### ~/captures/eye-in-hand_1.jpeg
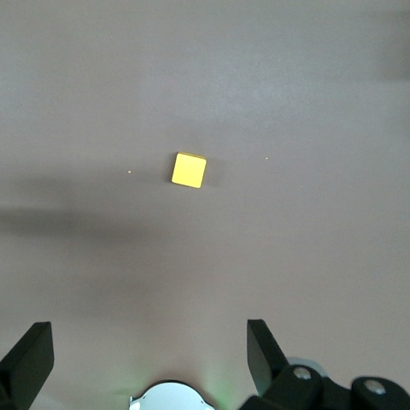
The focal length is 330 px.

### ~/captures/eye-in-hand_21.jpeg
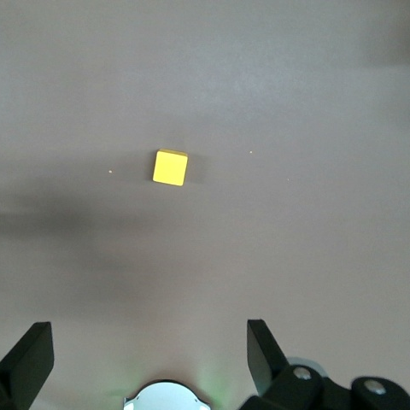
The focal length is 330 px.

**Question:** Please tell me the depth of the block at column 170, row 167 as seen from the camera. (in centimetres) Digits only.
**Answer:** 53.0

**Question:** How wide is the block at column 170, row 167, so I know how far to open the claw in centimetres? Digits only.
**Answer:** 5.2

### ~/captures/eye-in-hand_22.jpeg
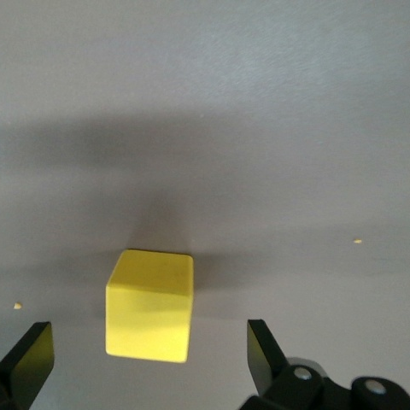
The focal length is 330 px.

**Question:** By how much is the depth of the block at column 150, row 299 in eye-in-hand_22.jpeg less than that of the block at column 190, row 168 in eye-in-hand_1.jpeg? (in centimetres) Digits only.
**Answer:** 35.7

